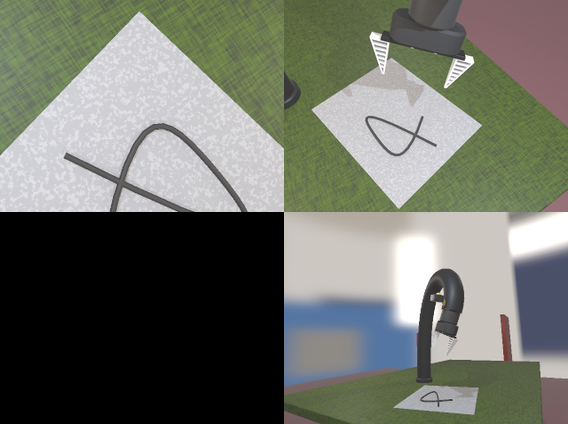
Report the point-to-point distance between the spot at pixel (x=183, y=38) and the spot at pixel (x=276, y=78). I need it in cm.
Close to 10.2 cm.
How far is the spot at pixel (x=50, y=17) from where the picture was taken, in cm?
Close to 34.5 cm.
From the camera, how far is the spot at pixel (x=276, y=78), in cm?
38.1 cm, roughly.
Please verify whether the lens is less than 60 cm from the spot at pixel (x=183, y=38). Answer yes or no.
Yes
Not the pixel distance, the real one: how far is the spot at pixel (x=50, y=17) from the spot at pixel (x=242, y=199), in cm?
That's roughly 23.8 cm.
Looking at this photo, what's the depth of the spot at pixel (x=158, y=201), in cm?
I'd estimate 33.5 cm.
